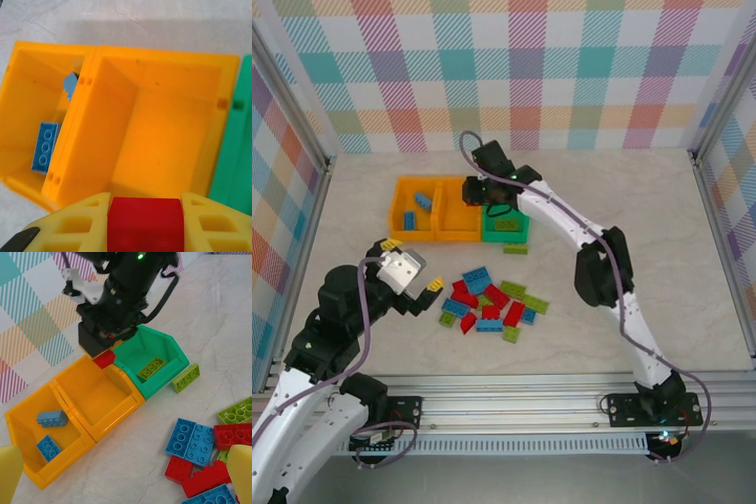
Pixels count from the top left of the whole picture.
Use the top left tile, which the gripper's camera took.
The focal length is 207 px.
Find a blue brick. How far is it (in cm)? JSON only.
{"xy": [70, 85], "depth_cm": 25.0}
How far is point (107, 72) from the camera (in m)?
0.188
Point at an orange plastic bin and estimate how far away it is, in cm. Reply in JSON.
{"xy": [76, 120], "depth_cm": 17.7}
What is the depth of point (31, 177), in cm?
25.5
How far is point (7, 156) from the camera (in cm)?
24.8
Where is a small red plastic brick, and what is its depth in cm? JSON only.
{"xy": [144, 226], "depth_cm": 6.7}
